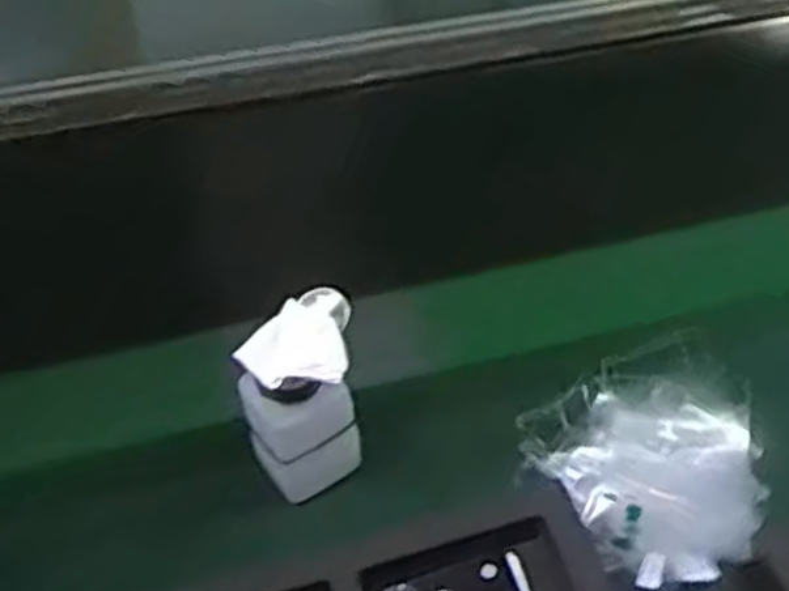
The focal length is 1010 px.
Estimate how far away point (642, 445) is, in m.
0.600
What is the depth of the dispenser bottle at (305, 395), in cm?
59.6
